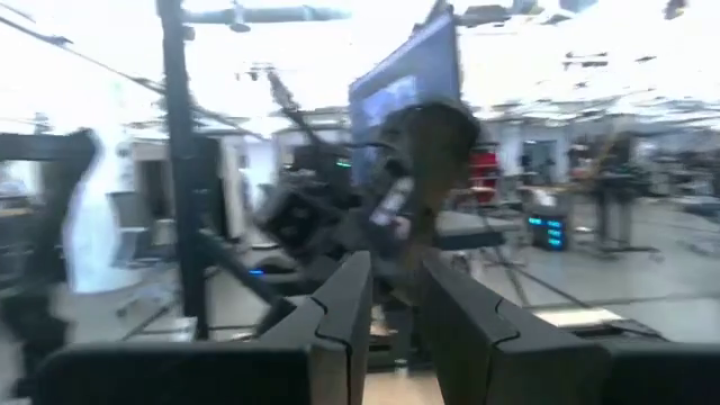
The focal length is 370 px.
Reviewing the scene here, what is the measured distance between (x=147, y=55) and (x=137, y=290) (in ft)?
7.674

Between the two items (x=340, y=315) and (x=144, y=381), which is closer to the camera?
(x=144, y=381)

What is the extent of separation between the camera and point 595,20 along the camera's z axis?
174.12 inches

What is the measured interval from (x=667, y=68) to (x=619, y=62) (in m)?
0.645

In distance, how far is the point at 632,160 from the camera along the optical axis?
14.099 feet

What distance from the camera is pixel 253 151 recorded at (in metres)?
4.780

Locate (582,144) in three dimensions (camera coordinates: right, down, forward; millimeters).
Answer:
(2945, -793, 4809)

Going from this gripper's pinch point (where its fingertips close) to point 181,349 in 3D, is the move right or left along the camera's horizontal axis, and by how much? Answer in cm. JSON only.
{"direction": "left", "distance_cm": 2.8}

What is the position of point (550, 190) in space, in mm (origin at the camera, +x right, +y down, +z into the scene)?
(2585, -184, 4935)

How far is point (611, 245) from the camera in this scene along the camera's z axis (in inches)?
175.71

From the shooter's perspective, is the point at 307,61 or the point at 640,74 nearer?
the point at 307,61

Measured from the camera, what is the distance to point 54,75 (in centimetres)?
320.9

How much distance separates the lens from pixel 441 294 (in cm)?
8.3

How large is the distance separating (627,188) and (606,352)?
5341 millimetres

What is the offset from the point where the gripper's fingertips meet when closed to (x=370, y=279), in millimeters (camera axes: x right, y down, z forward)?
(-8, 0, -19)

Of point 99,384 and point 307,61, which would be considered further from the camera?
point 307,61

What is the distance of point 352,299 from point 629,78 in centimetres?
597.5

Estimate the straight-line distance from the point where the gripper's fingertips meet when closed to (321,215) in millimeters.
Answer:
212

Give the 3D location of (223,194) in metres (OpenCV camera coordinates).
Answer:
(-1.781, -0.131, 4.702)

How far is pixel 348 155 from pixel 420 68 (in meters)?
0.650

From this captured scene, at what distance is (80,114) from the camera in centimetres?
335.2

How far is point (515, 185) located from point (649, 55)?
226.1 centimetres

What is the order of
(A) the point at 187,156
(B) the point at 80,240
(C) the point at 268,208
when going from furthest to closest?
(B) the point at 80,240 > (A) the point at 187,156 > (C) the point at 268,208

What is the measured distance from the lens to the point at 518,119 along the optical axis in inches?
190.87

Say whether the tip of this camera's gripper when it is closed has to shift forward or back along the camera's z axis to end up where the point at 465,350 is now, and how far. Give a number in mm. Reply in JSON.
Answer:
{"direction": "back", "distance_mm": 38}

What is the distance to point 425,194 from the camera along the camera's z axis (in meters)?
0.310

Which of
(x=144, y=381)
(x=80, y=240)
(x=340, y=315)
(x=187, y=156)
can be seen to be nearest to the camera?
(x=144, y=381)
